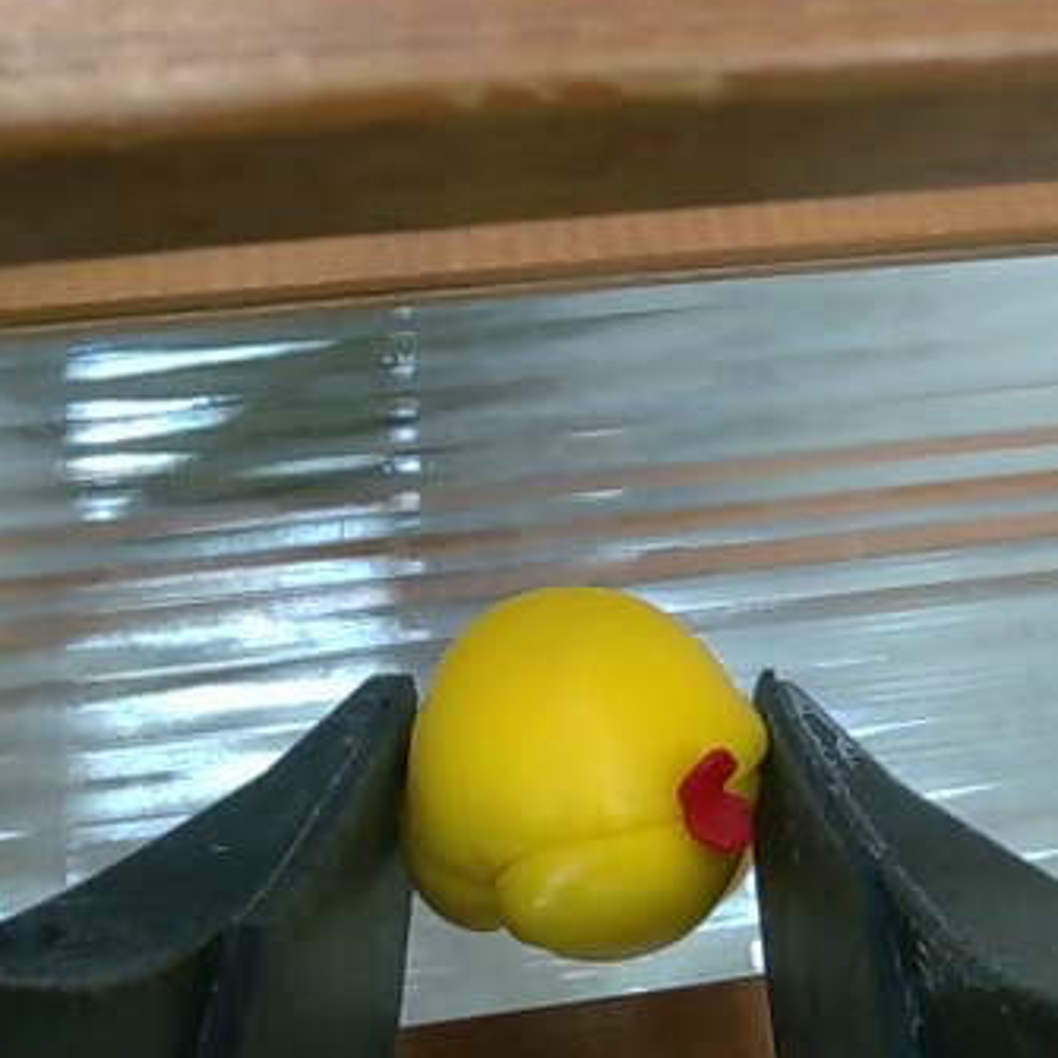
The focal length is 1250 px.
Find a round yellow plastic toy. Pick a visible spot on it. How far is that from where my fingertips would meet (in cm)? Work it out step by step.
Where the fingertips would meet: at (585, 706), depth ≈ 14.9 cm
Round yellow plastic toy: at (573, 775), depth ≈ 11.1 cm
Ahead = object depth - fingertip depth = 11.1 - 14.9 = -3.8 cm
Right of the fingertips ≈ -0.1 cm
Down from the fingertips ≈ 0.2 cm
Distance = √(ahead² + right² + down²) = √((-3.8)² + (-0.1)² + 0.2²) = 3.8 cm
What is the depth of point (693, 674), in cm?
12.0
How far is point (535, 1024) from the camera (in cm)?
15.3
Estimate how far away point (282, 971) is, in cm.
8.3
